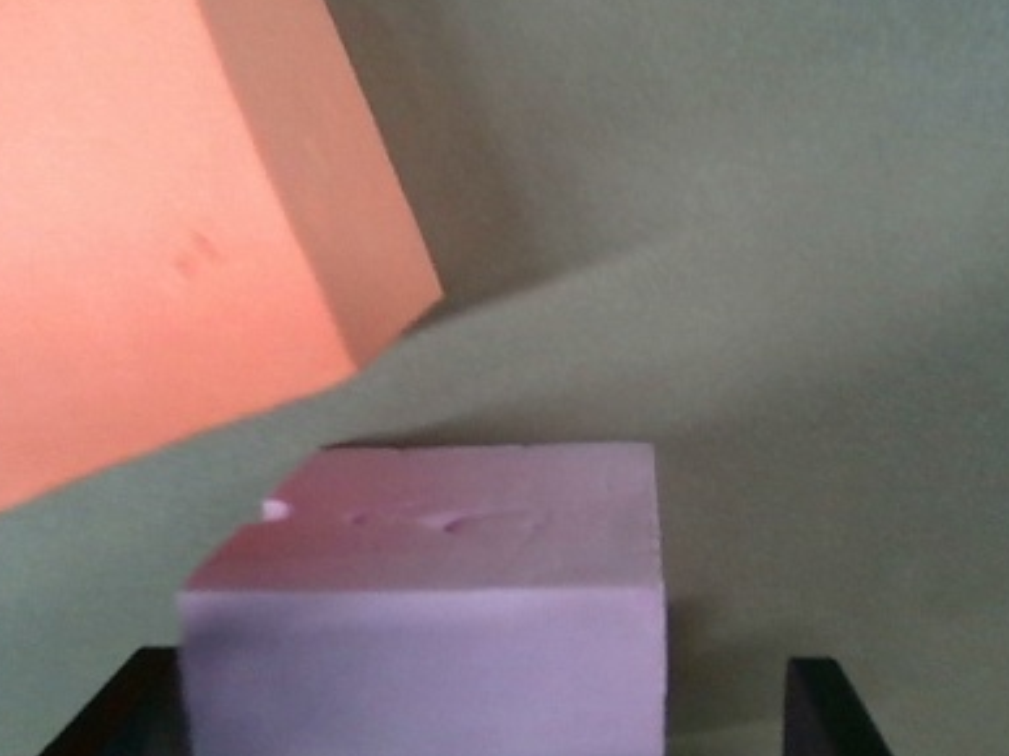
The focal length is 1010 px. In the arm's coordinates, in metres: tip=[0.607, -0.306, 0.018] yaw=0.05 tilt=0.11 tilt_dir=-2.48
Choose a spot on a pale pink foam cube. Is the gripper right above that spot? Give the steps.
Pale pink foam cube: at (428, 720)
Going straight down, the gripper lands at: (489, 708)
Offset right in the image: about -0.001 m
Offset up in the image: about 0.018 m
Image right, in the arm's axes = (cos(yaw), sin(yaw)) = (cos(0.05), sin(0.05)) = (0.999, 0.050)
Image up, in the arm's axes = (-sin(yaw), cos(yaw)) = (-0.050, 0.999)
Move = offset right * image right + offset up * image up = -0.001 * (0.999, 0.050) + 0.018 * (-0.050, 0.999) = (-0.002, 0.018) m
Goal = tip + move = (0.607, -0.306) + (-0.002, 0.018) = (0.605, -0.288) m
Length of the move = sqrt((-0.002)^2 + 0.018^2) = 0.018 m
Lined up (within 0.02 m)? 0.018 < 0.02, so yes
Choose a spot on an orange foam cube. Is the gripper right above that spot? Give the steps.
Orange foam cube: at (79, 189)
Going straight down, the gripper lands at: (489, 708)
Offset right in the image: about -0.041 m
Offset up in the image: about 0.085 m
Image right, in the arm's axes = (cos(yaw), sin(yaw)) = (cos(0.05), sin(0.05)) = (0.999, 0.050)
Image up, in the arm's axes = (-sin(yaw), cos(yaw)) = (-0.050, 0.999)
Move = offset right * image right + offset up * image up = -0.041 * (0.999, 0.050) + 0.085 * (-0.050, 0.999) = (-0.045, 0.083) m
Goal = tip + move = (0.607, -0.306) + (-0.045, 0.083) = (0.562, -0.223) m
Length of the move = sqrt((-0.045)^2 + 0.083^2) = 0.094 m
Lined up (within 0.02 m)? 0.094 >= 0.02, so no
